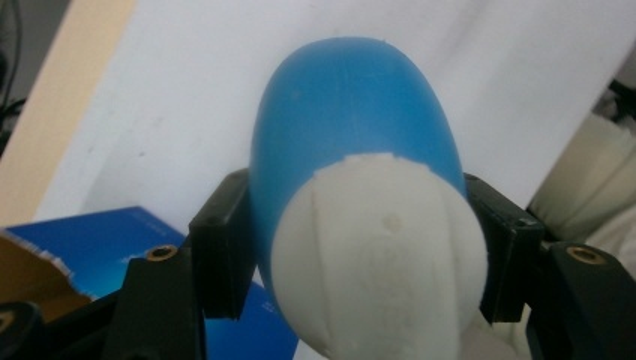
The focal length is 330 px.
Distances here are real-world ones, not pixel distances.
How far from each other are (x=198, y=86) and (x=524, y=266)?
37.9 cm

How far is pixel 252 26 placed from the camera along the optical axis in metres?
0.37

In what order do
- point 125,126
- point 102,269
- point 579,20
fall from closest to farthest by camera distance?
point 102,269, point 579,20, point 125,126

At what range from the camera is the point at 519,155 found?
343 mm

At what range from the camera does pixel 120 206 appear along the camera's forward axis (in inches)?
15.67

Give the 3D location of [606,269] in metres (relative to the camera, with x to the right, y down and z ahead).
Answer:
(0.058, 0.018, 0.065)

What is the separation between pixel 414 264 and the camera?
0.05 meters

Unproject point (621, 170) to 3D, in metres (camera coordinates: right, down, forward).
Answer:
(0.402, -0.012, 0.425)

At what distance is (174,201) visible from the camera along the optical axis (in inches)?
15.33

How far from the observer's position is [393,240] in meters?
0.05

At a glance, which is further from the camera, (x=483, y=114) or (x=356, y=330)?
(x=483, y=114)

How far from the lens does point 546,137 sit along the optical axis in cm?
33.9

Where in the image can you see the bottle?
[353, 126]

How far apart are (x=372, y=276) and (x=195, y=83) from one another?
1.247ft

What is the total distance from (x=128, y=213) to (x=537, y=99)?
0.46 meters

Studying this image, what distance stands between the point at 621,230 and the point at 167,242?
0.56m

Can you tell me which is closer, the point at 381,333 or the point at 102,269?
the point at 381,333

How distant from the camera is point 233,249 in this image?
77 millimetres
